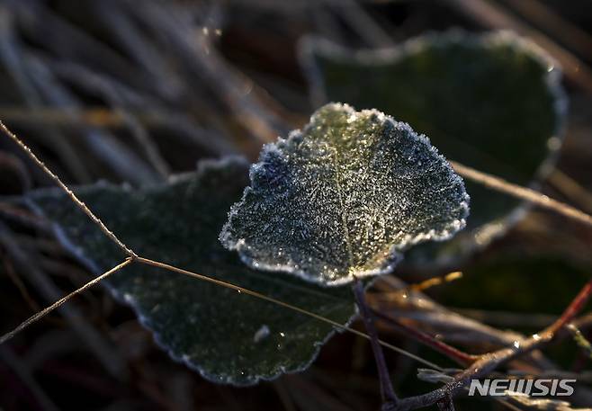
Q1. From where this photo was taken, how far away is the thin stem at (282, 303)?
(a) 486 mm (b) 858 mm (c) 156 mm (d) 275 mm
A1. (c)

Q2. Please tell me the depth of the surface at (53, 118) as seen from the camera.
(a) 397 mm (b) 137 mm (c) 233 mm (d) 81 mm
A2. (c)

Q3. Quick one: depth of the surface at (118, 209)?
(a) 170 mm (b) 279 mm
A3. (a)

Q4. How far away from the viewer does the surface at (137, 290) sit?
(a) 760 mm (b) 75 mm (c) 351 mm (d) 162 mm
A4. (d)

Q5. Measure how far the surface at (118, 209) and the thin stem at (282, 303) are from each other.
(a) 52 mm (b) 114 mm (c) 35 mm (d) 77 mm
A5. (c)

